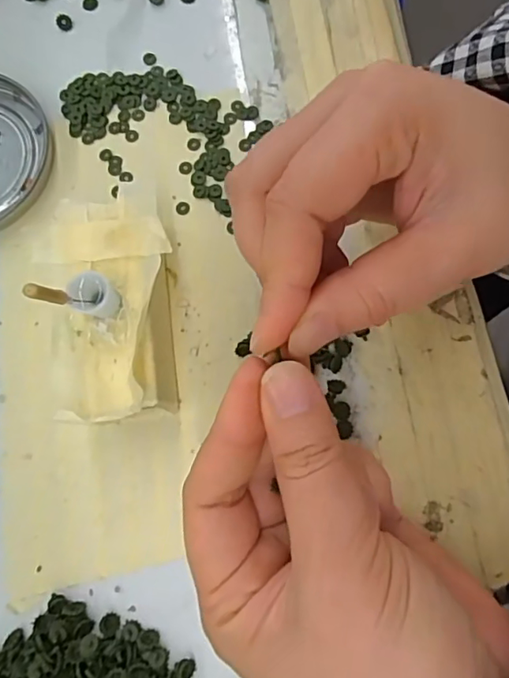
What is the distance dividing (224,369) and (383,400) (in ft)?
0.214

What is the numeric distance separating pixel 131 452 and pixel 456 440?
128mm

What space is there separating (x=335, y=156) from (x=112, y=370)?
107 millimetres

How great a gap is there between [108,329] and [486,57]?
16.1 centimetres

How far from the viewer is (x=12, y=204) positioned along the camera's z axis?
0.243 metres

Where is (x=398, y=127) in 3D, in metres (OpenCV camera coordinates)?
(0.039, -0.057, 0.136)

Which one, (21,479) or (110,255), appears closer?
(110,255)

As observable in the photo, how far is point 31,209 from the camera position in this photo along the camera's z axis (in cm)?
24.1

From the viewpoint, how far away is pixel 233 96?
0.242 metres

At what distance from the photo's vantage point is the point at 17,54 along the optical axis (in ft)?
0.843

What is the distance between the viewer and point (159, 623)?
0.684 ft

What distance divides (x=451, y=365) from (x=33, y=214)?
190 millimetres

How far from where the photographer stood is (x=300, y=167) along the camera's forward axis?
142 mm

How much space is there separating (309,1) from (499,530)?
0.805 ft

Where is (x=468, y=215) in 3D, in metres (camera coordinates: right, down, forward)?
(0.063, -0.037, 0.149)

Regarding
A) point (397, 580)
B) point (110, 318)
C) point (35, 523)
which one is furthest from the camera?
point (35, 523)

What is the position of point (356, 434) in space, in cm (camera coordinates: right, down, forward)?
(4.2, 3.6, 21.2)

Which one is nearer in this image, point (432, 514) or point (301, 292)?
point (301, 292)

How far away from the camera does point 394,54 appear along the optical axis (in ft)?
0.777

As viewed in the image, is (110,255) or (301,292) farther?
(110,255)

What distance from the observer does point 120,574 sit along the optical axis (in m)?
0.213

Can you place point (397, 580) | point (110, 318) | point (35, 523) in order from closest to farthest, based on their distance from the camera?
point (397, 580) < point (110, 318) < point (35, 523)

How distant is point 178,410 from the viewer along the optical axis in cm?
22.0
